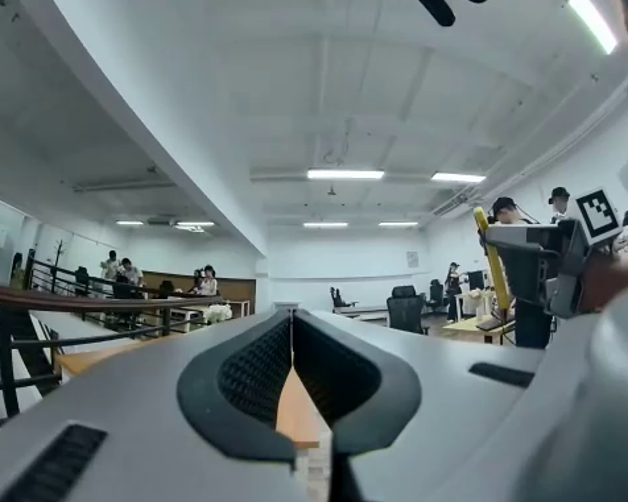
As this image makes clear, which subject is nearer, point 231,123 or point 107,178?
point 231,123

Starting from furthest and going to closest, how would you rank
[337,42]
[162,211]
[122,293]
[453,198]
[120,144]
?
1. [162,211]
2. [453,198]
3. [122,293]
4. [120,144]
5. [337,42]

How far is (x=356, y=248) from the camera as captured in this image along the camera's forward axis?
7087 mm

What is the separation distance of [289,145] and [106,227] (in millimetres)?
7350

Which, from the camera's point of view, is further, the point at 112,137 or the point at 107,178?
the point at 107,178

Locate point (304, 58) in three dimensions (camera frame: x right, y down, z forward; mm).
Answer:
(-66, -2486, 1866)

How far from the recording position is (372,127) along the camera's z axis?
3132mm

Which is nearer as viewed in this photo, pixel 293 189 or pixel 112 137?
pixel 112 137

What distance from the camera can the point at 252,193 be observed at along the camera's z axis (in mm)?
4506

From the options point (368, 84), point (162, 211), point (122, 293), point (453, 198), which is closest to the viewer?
point (368, 84)

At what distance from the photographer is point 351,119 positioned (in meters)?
2.944

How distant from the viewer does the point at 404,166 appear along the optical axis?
171.18 inches

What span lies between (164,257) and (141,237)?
1428mm

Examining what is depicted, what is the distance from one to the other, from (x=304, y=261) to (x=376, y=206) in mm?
3054

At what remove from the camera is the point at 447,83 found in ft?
7.202

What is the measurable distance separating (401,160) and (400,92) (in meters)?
1.808

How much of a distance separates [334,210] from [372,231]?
6.145 feet

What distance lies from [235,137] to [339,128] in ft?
6.210

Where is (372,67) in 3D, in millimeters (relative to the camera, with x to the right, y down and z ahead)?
(900, -2490, 2033)

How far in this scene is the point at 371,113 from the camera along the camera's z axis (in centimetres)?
287.1

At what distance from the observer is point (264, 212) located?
590.9 cm

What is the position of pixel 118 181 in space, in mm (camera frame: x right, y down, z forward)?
(-5401, -1730, 3763)

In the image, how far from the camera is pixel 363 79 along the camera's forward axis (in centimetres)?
222.3
